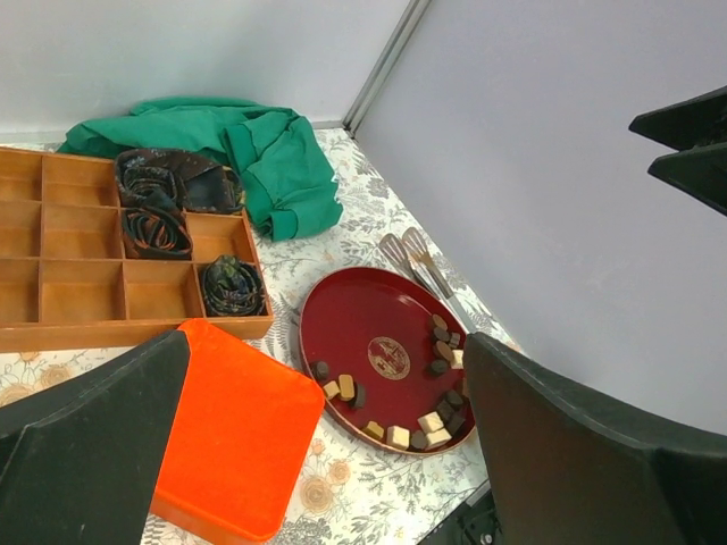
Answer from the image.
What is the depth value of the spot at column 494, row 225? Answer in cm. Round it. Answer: About 95 centimeters.
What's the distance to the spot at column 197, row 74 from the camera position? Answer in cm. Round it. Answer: About 77 centimeters.
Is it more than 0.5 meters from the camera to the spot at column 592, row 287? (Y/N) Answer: Y.
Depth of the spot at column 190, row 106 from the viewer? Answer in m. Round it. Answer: About 0.76 meters.
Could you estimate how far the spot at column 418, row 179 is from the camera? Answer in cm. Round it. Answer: About 104 centimeters.
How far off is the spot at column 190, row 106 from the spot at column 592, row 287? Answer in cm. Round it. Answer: About 73 centimeters.
